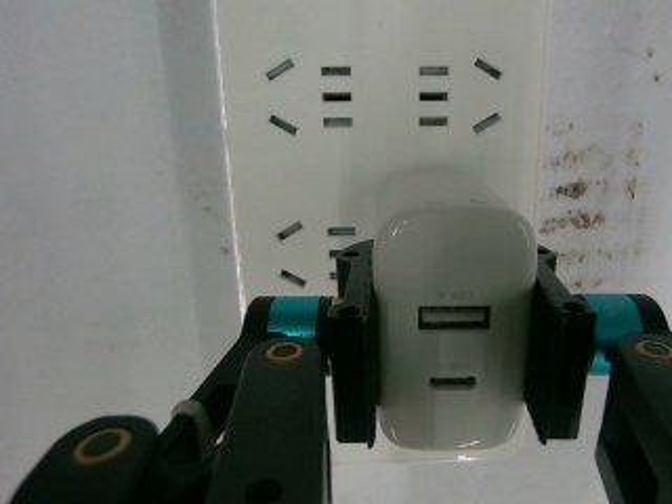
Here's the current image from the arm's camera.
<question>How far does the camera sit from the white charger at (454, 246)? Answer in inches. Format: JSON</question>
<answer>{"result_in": 3.3}</answer>
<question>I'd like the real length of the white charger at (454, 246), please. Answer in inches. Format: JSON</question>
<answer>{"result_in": 2.7}</answer>
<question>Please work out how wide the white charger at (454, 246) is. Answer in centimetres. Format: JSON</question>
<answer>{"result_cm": 2.9}</answer>
